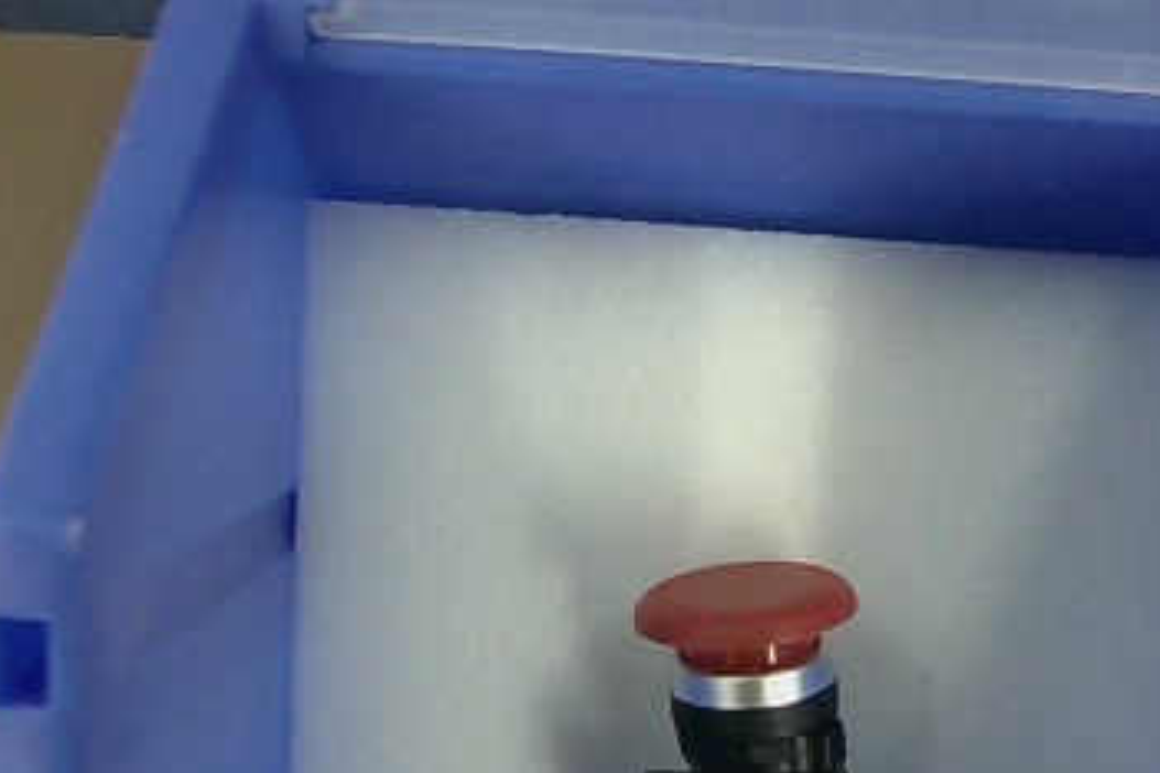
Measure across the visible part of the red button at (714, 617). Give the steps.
True size: about 3.6 cm
Endpoints: (636, 617), (847, 617)
Size in pixels = 847 - 636 = 211 px
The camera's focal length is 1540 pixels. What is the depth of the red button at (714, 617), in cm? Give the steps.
Distance = focal length * true size / size in pixels = 1540 * 3.6 / 211 = 26.3 cm
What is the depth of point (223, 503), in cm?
23.6
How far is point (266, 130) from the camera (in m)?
0.24
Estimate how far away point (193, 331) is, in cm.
21.6
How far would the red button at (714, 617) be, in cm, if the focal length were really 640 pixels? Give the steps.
Distance = focal length * true size / size in pixels = 640 * 3.6 / 211 = 10.9 cm
